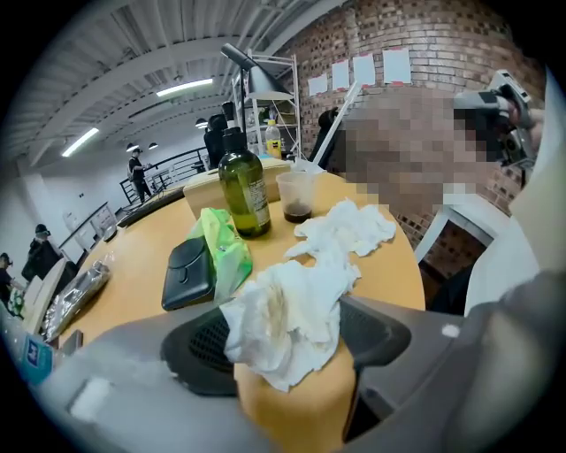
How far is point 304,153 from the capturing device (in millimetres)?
1769

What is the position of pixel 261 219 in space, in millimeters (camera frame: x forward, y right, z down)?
(198, -39, -16)

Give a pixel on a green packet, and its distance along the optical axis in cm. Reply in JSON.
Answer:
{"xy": [225, 248], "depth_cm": 14.8}

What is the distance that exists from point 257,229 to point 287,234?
1.89 inches

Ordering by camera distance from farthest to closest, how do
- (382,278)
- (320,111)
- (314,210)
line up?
1. (320,111)
2. (314,210)
3. (382,278)

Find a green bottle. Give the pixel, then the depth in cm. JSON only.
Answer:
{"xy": [243, 185], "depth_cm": 15.8}

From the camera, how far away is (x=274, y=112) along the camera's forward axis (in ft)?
4.839

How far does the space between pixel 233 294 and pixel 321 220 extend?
153mm

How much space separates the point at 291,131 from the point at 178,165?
374.5cm

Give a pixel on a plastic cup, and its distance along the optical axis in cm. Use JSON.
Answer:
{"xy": [297, 196], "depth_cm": 20.7}

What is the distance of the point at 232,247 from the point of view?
0.492 feet

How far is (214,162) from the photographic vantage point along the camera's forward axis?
4.859 feet

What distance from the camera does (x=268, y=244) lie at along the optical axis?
197mm

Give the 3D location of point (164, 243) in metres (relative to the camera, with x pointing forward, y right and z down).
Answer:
(0.220, -0.257, 0.027)

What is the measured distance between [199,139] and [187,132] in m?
0.439

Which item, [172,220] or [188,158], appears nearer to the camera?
[172,220]

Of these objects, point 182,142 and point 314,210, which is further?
point 182,142

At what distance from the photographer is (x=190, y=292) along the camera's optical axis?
0.112 metres

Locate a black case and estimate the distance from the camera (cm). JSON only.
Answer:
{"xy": [187, 272], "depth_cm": 13.1}

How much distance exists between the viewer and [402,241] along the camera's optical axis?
0.186 meters

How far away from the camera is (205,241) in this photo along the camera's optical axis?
178mm
